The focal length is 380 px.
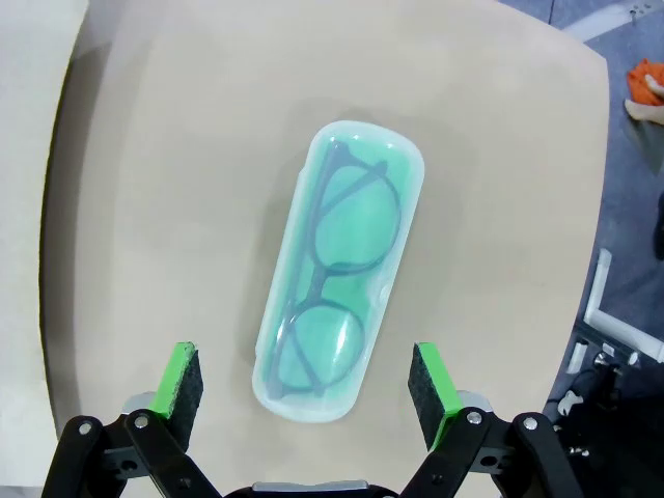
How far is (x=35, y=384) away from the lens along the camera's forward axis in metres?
0.179

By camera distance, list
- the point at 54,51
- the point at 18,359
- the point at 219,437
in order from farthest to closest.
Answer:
the point at 219,437
the point at 18,359
the point at 54,51

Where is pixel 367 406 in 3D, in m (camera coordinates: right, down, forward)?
(0.023, 0.096, 0.228)

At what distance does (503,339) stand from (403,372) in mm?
71

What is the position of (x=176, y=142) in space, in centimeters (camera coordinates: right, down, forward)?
(-8.8, -6.5, 19.4)

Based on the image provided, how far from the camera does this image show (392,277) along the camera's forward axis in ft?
0.654

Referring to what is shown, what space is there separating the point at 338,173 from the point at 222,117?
0.246 ft

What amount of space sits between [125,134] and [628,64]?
1691 millimetres

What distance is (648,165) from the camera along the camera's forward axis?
42.57 inches

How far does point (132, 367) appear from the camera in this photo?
0.705 ft

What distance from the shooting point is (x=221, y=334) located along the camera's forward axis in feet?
0.703

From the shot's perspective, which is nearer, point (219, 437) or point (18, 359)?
point (18, 359)

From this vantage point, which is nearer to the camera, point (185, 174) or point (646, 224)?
point (185, 174)

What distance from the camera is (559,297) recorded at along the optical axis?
223mm

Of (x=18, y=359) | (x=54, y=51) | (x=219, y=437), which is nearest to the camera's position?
(x=54, y=51)

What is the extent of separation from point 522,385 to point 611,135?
132.4cm

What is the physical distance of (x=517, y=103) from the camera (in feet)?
0.659

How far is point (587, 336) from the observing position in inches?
42.92

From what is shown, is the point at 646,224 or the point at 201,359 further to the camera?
the point at 646,224

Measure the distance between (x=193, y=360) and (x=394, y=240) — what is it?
11.5 cm

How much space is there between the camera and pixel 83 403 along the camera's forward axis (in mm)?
218

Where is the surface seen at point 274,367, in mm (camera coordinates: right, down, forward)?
(-32, 62, 200)

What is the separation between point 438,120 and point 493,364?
0.524 feet
